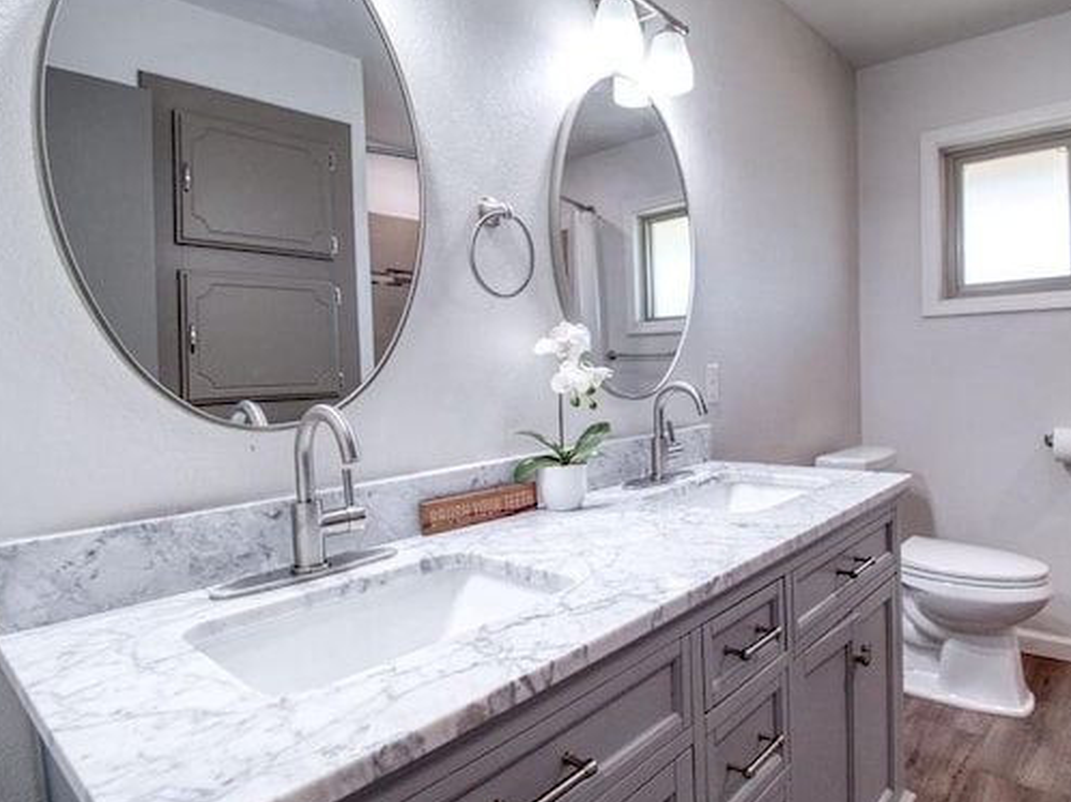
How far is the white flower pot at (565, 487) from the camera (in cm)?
133.6
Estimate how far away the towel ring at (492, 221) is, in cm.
136.2
